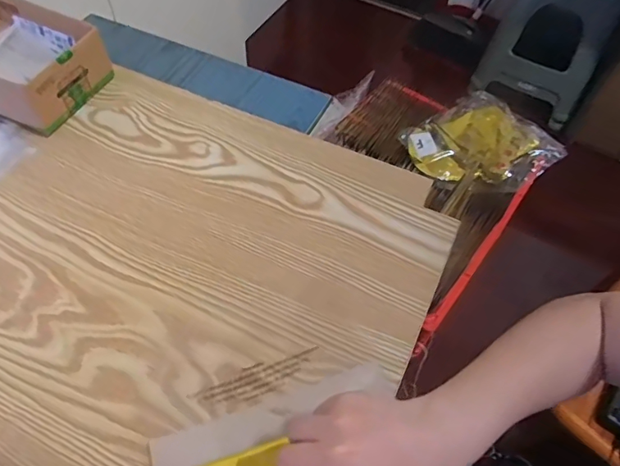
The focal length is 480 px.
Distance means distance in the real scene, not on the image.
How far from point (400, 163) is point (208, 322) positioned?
0.572 metres

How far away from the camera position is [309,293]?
1.491 ft

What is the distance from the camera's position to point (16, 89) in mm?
509

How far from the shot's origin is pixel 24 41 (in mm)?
606

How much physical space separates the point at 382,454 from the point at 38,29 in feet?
2.062

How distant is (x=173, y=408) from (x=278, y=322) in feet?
0.369

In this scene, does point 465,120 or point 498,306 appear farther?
point 498,306

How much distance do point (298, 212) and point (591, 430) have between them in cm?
59.8

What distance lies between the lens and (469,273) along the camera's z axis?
76.9 centimetres

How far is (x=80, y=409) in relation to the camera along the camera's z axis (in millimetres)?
386

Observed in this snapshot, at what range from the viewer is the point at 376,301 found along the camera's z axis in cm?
45.2

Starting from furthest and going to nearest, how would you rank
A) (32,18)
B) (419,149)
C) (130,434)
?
(419,149) → (32,18) → (130,434)

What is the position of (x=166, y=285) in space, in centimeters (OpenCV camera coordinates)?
(-13.6, 5.0, 45.1)

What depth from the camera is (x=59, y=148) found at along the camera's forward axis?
54.4cm

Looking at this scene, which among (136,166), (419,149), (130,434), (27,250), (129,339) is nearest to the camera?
(130,434)

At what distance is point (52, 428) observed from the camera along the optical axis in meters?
0.377

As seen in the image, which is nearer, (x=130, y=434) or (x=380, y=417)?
(x=380, y=417)

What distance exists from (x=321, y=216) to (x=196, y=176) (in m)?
0.148

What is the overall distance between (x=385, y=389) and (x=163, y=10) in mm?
1295

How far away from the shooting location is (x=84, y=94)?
1.890 feet

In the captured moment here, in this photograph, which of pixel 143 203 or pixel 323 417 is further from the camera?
pixel 143 203

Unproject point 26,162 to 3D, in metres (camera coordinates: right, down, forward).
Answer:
(-0.313, -0.077, 0.529)

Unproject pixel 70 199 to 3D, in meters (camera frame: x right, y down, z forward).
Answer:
(-0.253, -0.035, 0.505)
